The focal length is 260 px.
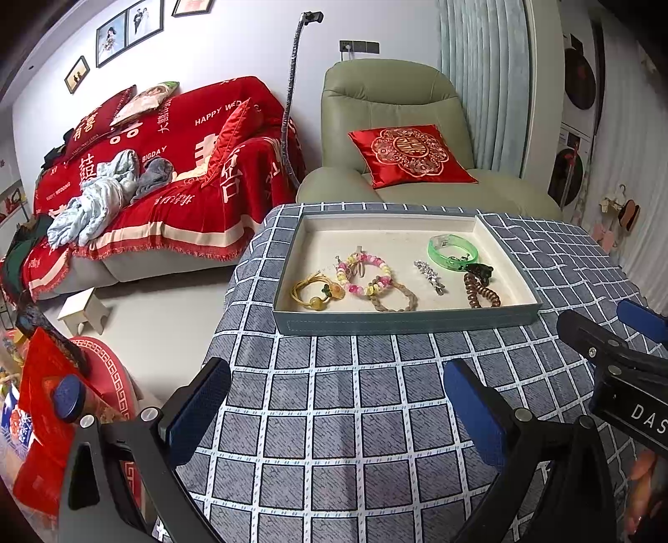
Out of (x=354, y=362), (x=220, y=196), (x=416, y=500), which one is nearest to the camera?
(x=416, y=500)

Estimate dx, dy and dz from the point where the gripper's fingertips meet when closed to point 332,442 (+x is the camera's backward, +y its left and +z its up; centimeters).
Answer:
(-4.3, 0.3, -8.6)

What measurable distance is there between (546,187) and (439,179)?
2.823ft

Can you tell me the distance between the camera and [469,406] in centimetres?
7.7

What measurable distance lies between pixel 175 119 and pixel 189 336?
1.23 metres

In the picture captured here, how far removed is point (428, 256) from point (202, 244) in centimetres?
85.4

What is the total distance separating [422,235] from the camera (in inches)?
15.22

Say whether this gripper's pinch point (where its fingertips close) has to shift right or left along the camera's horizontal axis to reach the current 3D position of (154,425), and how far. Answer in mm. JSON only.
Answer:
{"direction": "left", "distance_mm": 56}

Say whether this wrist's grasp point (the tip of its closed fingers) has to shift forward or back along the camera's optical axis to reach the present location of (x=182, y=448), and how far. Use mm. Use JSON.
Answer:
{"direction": "back", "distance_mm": 72}

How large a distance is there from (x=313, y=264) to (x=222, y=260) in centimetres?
68.6

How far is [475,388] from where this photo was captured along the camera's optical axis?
7.7 centimetres

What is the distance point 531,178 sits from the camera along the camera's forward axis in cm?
98.6

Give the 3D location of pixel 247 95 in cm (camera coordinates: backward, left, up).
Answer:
(-108.3, 50.1, 106.4)

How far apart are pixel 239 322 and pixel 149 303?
1195 millimetres

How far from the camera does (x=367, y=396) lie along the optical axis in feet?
0.67

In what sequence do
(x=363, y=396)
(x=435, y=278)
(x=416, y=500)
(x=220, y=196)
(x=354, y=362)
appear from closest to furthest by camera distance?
(x=416, y=500) → (x=363, y=396) → (x=354, y=362) → (x=435, y=278) → (x=220, y=196)

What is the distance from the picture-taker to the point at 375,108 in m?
1.02

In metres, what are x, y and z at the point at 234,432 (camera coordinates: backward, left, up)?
(-0.179, 0.086, -0.123)

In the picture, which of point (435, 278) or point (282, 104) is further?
point (282, 104)

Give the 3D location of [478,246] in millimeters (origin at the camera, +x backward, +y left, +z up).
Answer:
(-364, -225, 63)

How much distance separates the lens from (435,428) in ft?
0.57

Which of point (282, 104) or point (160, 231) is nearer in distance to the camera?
point (160, 231)

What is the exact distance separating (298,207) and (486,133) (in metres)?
1.20

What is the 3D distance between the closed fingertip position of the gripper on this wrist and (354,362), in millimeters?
105

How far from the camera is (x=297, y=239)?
0.35 meters

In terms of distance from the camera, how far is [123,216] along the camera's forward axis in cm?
83.5

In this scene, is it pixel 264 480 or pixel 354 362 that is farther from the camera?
pixel 354 362
